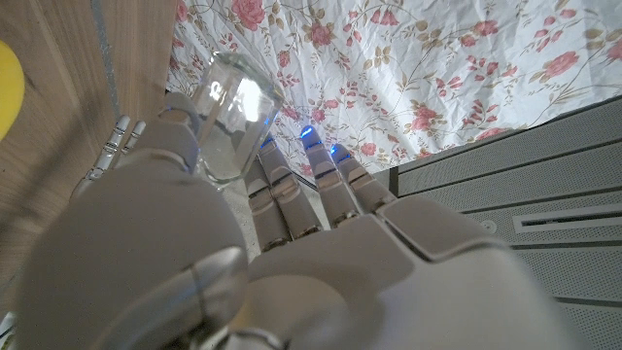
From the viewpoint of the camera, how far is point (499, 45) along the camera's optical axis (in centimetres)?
41.3

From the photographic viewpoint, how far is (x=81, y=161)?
0.452 metres

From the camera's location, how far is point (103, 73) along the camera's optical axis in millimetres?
378

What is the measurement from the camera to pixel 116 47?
373mm

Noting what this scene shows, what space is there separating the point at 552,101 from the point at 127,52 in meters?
0.904

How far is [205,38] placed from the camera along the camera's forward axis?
1.926 ft

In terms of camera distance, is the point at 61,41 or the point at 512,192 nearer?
the point at 61,41

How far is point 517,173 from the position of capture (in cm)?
117.1

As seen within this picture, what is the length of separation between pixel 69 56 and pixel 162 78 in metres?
0.429

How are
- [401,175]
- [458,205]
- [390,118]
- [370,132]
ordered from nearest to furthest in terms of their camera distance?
[390,118] < [370,132] < [458,205] < [401,175]

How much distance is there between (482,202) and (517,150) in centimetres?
31.9

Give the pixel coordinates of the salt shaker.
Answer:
(231, 109)

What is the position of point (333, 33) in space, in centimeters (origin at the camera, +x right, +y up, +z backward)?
(6.3, 30.6, -49.5)

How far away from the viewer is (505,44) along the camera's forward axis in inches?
16.08

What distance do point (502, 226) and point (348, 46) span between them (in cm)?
123.5

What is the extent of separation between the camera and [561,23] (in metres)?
0.373

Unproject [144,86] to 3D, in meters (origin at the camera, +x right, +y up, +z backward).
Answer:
(-0.421, 0.224, -0.565)

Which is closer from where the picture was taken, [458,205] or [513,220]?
[513,220]
